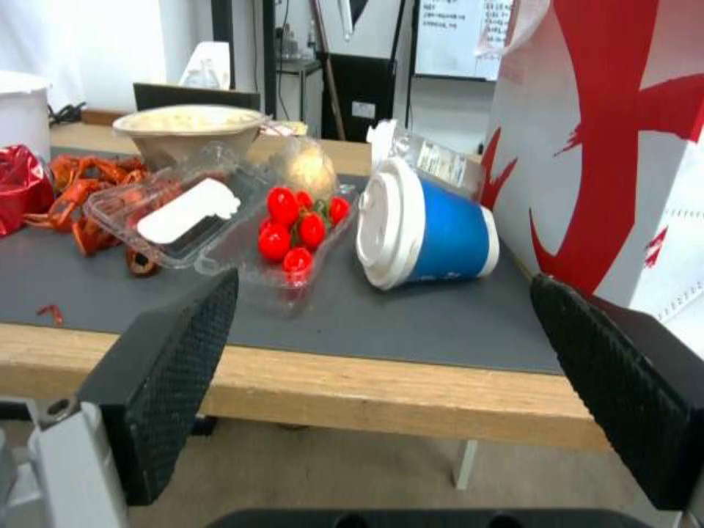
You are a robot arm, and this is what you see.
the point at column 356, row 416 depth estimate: 23.5cm
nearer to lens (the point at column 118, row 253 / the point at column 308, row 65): the point at column 118, row 253
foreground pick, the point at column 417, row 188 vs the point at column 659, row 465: the point at column 659, row 465
